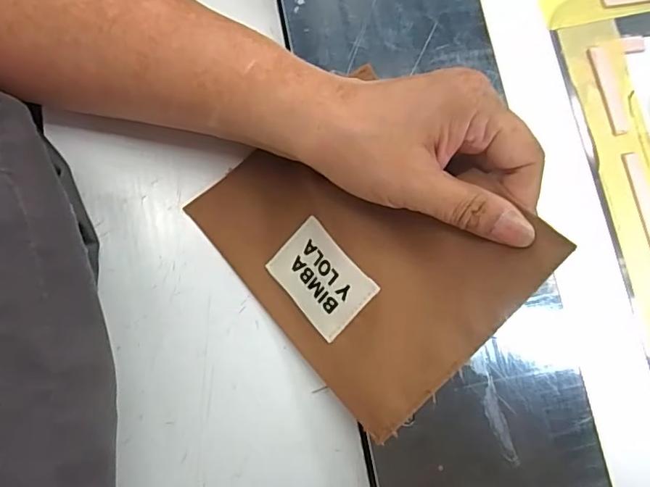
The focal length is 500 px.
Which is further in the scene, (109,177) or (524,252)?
(109,177)

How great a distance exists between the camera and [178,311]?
0.922ft

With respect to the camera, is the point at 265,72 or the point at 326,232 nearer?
the point at 265,72

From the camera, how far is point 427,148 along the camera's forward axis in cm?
22.3

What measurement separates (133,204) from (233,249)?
0.06 metres

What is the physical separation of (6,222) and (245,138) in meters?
0.12

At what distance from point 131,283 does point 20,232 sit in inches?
4.28

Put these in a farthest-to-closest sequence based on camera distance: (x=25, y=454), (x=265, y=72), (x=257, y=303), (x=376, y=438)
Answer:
(x=257, y=303) → (x=376, y=438) → (x=265, y=72) → (x=25, y=454)

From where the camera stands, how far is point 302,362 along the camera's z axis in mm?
281

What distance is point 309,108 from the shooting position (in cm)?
22.6

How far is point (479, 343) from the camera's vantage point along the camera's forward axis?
0.802ft

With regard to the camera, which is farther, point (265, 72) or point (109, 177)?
point (109, 177)

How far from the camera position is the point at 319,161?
9.28 inches

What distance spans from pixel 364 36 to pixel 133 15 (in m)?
0.13

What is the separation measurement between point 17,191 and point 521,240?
209 millimetres

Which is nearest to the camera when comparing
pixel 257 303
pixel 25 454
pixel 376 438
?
pixel 25 454

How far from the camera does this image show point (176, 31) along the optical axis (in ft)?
0.77

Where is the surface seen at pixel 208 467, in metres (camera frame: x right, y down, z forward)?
(-0.063, 0.121, 0.269)

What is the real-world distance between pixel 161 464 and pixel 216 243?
123 millimetres

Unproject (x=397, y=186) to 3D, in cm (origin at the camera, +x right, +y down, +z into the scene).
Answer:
(3.3, -2.6, 22.5)

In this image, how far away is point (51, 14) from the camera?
0.773 feet

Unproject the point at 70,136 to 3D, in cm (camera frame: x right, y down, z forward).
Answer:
(-14.9, -6.2, 29.2)

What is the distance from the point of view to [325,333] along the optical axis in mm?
270
